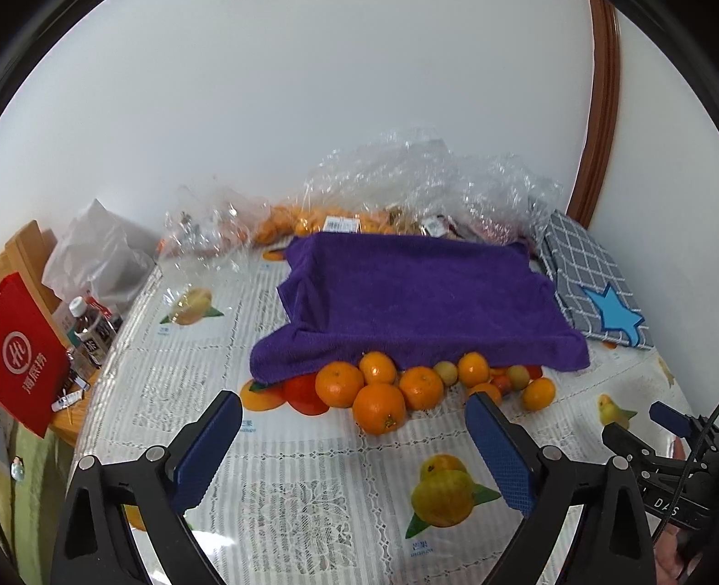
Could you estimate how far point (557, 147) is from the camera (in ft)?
1.63

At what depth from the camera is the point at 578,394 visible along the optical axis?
0.24m

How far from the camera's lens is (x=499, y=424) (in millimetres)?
80

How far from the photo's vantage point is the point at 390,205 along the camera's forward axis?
1.572ft

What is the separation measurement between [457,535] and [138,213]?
2.411 feet

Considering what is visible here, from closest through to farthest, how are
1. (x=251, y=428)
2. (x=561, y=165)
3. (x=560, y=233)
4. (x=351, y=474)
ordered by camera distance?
(x=351, y=474)
(x=251, y=428)
(x=560, y=233)
(x=561, y=165)

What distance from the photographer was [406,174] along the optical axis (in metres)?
0.47

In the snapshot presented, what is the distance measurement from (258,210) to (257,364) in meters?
0.27

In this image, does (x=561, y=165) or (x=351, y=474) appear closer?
(x=351, y=474)

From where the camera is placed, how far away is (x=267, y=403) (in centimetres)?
22.5

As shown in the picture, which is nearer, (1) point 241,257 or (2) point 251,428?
(2) point 251,428

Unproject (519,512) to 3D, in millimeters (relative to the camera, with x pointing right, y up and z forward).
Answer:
(134, -176, 147)

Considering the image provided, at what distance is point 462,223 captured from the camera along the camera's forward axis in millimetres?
457

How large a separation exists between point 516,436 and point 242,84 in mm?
571

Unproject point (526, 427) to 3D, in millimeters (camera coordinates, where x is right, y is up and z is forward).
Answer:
(165, -127, 215)

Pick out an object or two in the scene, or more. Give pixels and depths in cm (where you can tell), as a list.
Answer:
- red bag (24,358)
- purple towel (413,299): 34.9 cm

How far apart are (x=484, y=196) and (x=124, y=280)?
2.273 feet

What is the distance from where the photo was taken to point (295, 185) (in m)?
0.49
